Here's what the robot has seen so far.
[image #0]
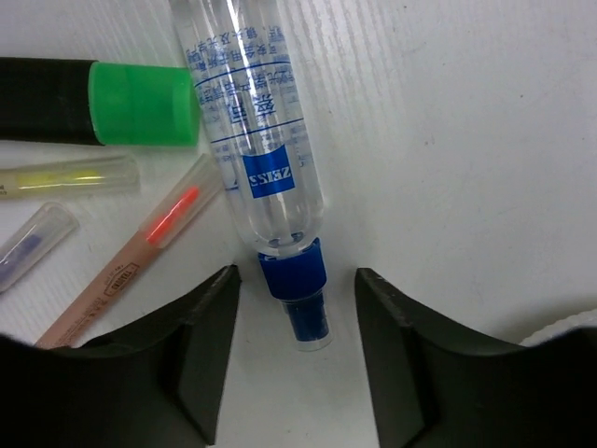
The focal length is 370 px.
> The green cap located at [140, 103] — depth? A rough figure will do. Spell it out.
Five inches.
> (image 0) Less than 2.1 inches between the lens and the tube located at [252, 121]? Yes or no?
No.
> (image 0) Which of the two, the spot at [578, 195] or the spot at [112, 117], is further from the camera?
The spot at [578, 195].
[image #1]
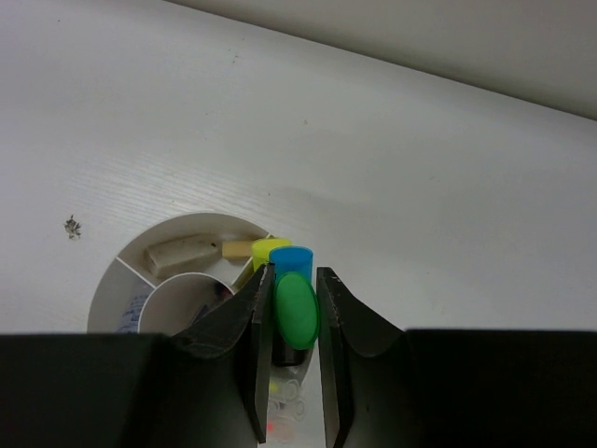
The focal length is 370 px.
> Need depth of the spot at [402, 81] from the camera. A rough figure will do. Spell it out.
Fifteen inches.
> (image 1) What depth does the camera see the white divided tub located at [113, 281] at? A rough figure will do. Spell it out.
Ten inches.
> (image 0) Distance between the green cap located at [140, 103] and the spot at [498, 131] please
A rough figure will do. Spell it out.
Five inches.
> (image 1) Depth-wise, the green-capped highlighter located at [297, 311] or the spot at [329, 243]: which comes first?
The green-capped highlighter located at [297, 311].
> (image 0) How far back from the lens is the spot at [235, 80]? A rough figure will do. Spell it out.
Four inches.
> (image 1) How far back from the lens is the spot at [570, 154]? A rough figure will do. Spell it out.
Fourteen inches.
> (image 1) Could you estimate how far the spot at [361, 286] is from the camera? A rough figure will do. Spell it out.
Thirteen inches.
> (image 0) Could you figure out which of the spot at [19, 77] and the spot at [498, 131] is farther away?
The spot at [498, 131].
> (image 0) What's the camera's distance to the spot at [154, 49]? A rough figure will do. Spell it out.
Five inches.
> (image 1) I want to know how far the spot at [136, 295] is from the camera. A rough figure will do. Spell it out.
Ten inches.
